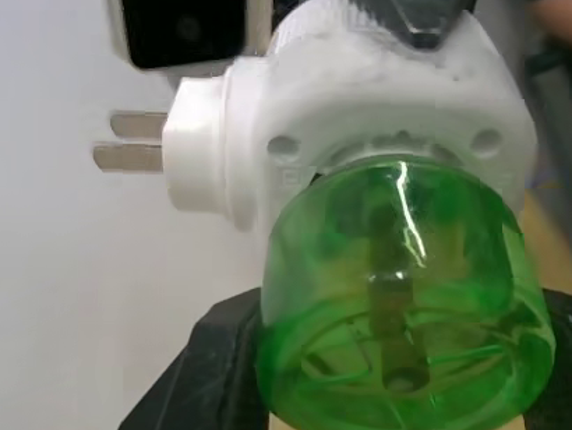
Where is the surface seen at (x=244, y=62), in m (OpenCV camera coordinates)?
(-0.008, -0.030, 0.111)

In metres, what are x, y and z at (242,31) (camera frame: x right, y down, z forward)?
(-0.013, -0.056, 0.174)

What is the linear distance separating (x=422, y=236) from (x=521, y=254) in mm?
16

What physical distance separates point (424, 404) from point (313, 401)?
1.6 centimetres

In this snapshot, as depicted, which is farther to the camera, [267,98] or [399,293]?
[267,98]

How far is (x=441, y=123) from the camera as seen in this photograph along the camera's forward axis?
0.086 meters

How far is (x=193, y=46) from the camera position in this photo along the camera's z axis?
0.176m

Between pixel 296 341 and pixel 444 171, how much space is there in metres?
0.033

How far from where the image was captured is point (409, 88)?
0.278 feet

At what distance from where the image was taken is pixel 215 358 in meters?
0.072

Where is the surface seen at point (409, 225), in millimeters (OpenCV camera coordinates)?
(16, 1, 72)

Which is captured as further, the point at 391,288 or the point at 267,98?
the point at 267,98

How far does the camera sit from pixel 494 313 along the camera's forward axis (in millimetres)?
65

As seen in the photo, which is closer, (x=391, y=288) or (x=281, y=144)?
(x=391, y=288)

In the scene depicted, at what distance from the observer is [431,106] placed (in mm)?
85

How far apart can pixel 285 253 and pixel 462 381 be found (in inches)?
1.22

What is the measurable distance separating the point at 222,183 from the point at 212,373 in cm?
4.6

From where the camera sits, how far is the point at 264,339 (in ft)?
0.246

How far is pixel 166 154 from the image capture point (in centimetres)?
10.9

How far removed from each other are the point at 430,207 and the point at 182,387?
4.0 centimetres

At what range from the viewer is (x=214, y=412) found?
0.063 meters
